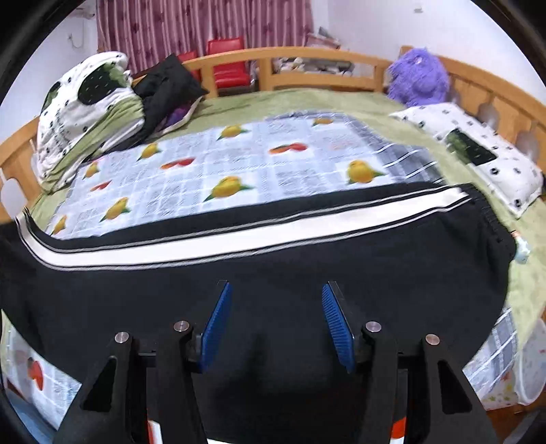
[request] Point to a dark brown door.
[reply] Can't see any dark brown door.
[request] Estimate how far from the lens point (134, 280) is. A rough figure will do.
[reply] About 22 cm.
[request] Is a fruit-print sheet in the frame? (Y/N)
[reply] Y.
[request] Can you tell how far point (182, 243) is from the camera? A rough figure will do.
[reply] About 25 cm.
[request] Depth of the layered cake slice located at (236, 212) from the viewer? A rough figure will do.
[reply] Not in view.
